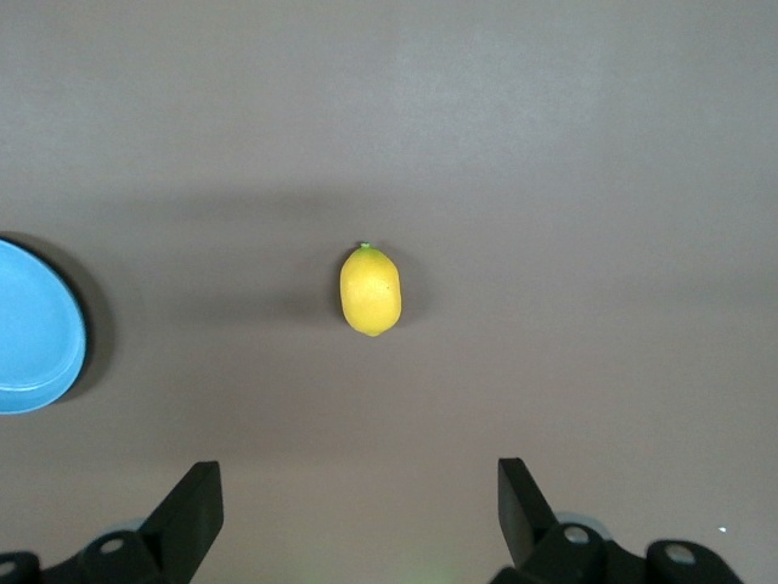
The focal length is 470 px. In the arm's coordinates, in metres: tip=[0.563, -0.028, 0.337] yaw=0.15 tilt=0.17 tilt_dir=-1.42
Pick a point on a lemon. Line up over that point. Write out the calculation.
Lemon: at (371, 301)
Going straight down, the gripper lands at: (376, 270)
Error right in the image ≈ -0.006 m
Error up in the image ≈ -0.028 m
Image right, in the arm's axes = (cos(yaw), sin(yaw)) = (cos(0.15), sin(0.15)) = (0.989, 0.149)
Image up, in the arm's axes = (-sin(yaw), cos(yaw)) = (-0.149, 0.989)
Move = error right × image right + error up × image up = -0.006 × (0.989, 0.149) + (-0.028) × (-0.149, 0.989) = (-0.002, -0.029) m
New position = tip + move = (0.563, -0.028) + (-0.002, -0.029) = (0.561, -0.057) m
Length of the move = √((-0.002)² + (-0.029)²) = 0.029 m
Lined up already (within 0.02 m)? 0.029 ≥ 0.02, so no
